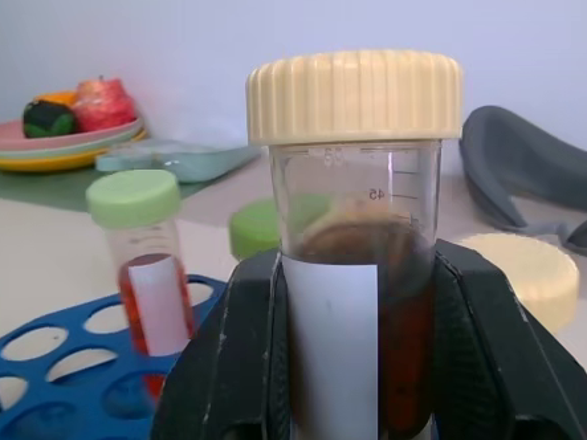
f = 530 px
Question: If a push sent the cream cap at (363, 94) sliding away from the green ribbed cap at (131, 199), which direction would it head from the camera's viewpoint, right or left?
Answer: right

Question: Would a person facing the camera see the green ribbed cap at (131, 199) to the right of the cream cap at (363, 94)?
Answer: yes

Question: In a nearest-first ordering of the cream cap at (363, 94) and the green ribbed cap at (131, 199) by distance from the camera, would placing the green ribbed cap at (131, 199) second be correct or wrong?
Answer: correct

